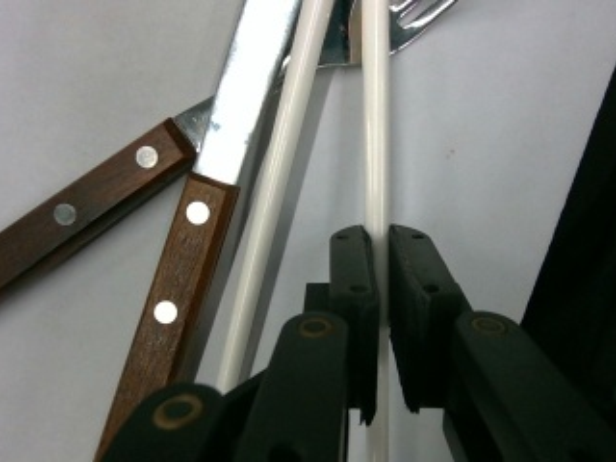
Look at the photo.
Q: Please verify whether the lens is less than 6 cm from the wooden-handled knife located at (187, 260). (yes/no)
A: no
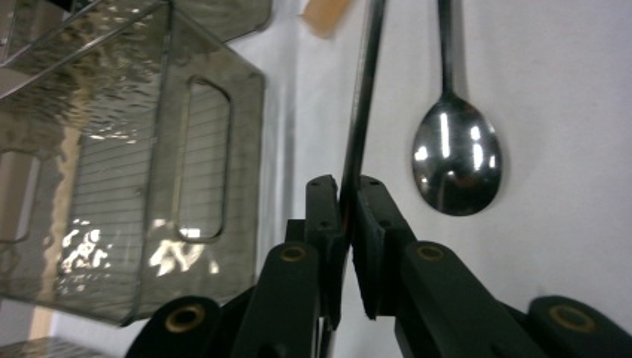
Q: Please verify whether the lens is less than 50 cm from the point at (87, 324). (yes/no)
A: yes
